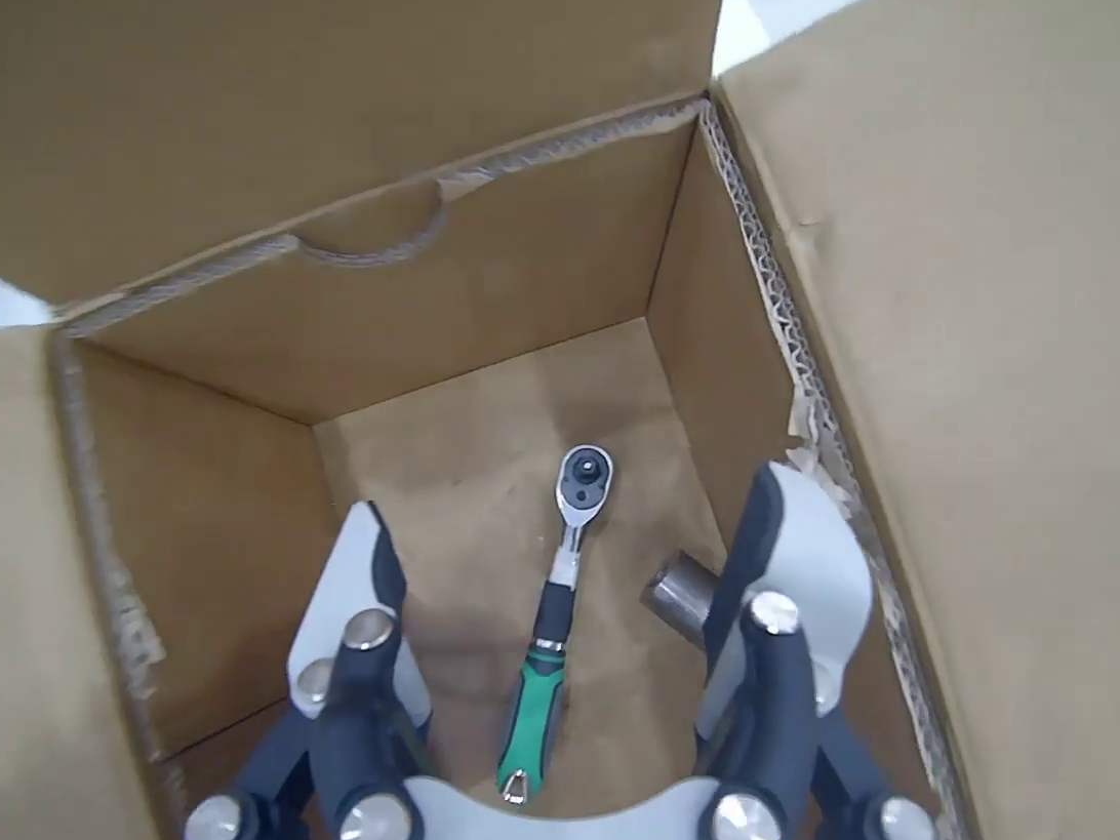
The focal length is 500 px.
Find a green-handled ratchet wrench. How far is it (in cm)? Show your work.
Pixel: (583, 488)
Opposite edges: (514, 803), (592, 445)
Size in pixels = √((592 - 514)² + (803 - 445)²) = 366 px
Physical size ≈ 19.8 cm
Depth = focal length · physical size / size in pixels = 500 · 19.8 / 366 = 27.0 cm
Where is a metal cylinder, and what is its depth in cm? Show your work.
Pixel: (678, 594)
Opposite edges: (668, 625), (708, 569)
Size in pixels = √((708 - 668)² + (625 - 569)²) = 69 px
Physical size ≈ 3.6 cm
Depth = focal length · physical size / size in pixels = 500 · 3.6 / 69 = 26.1 cm
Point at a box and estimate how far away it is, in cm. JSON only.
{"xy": [396, 217], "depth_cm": 16.5}
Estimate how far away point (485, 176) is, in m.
0.156
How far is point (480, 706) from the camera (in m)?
0.298
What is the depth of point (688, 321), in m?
0.228
